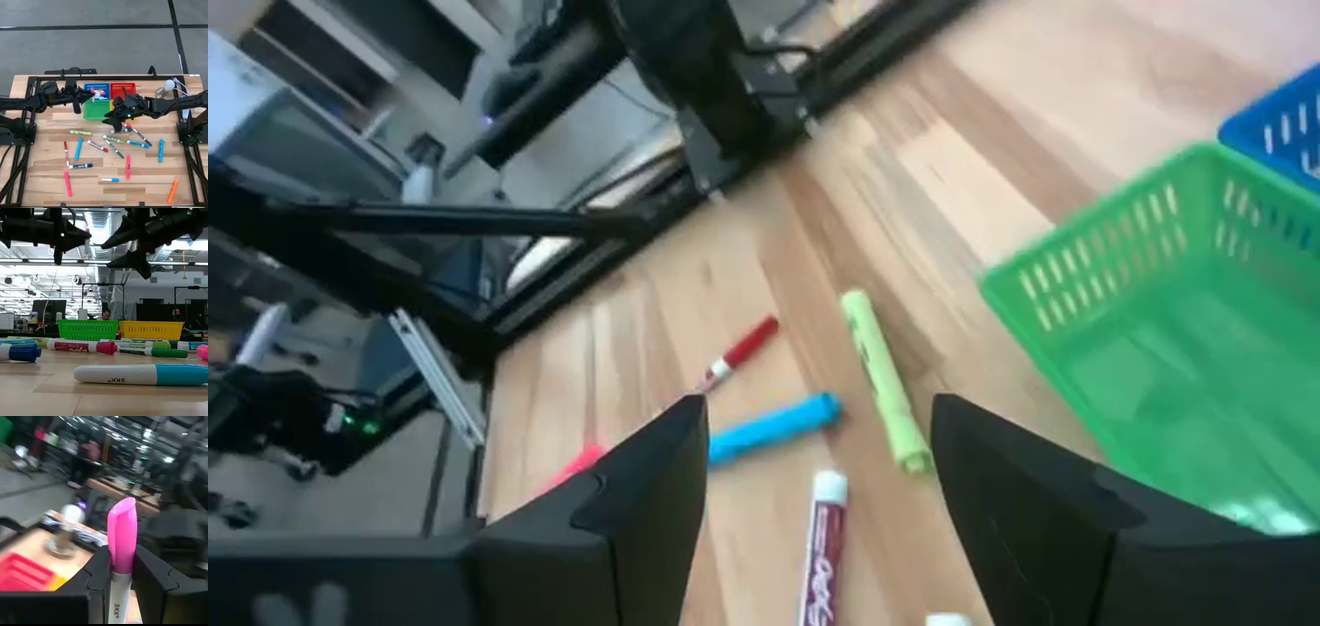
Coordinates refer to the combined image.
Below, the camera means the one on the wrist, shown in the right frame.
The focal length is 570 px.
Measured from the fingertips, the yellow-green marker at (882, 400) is 8 in away.
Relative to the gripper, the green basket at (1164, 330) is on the right.
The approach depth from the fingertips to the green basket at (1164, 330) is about 6 in.
